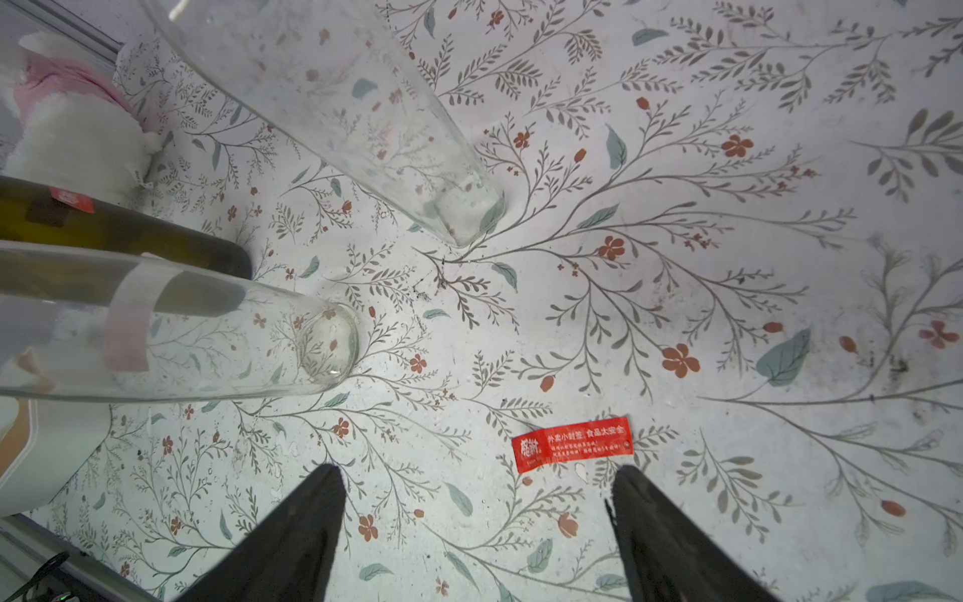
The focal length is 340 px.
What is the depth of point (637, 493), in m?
0.082
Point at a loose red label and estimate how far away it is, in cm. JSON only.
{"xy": [574, 442], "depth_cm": 21.9}
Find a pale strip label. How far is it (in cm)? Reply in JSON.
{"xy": [128, 322], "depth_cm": 16.5}
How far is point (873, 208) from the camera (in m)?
0.181
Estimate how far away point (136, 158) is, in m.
0.460
